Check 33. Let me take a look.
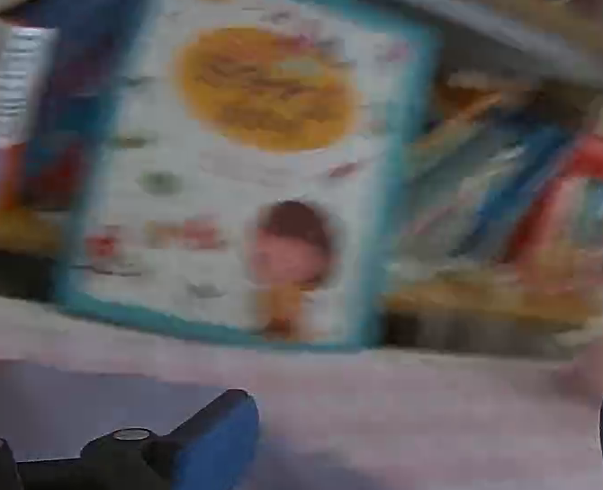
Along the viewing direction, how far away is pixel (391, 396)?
roughly 49.1 centimetres
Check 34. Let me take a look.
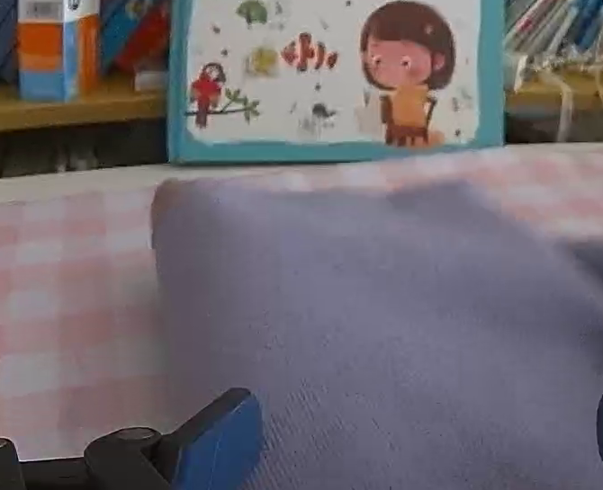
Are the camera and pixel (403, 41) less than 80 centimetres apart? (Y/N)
Y
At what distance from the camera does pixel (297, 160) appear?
roughly 46.3 centimetres
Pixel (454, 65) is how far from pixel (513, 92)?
roughly 8.4 centimetres
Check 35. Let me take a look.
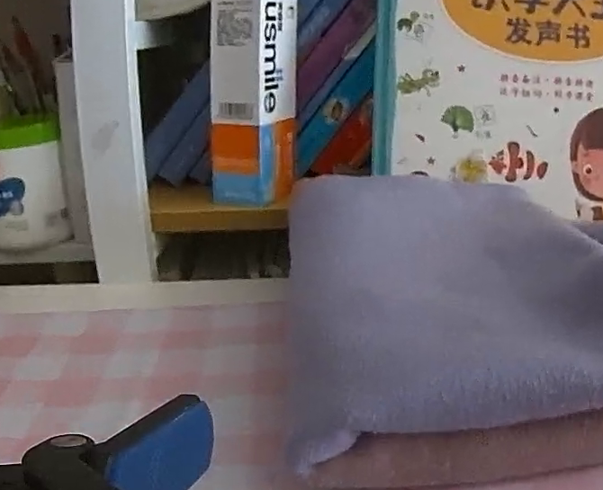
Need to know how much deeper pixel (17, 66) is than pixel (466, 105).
roughly 17.6 centimetres
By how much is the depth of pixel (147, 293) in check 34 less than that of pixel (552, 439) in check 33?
16.7 centimetres
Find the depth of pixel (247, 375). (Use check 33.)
roughly 46.6 centimetres
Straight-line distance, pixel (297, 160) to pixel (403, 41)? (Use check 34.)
roughly 11.5 centimetres
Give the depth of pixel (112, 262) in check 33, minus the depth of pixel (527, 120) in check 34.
-8.2 centimetres
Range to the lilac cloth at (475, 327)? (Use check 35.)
roughly 24.5 centimetres
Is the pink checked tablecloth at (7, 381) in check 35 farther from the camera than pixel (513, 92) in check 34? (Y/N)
N
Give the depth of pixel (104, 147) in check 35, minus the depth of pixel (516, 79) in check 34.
-9.5 centimetres
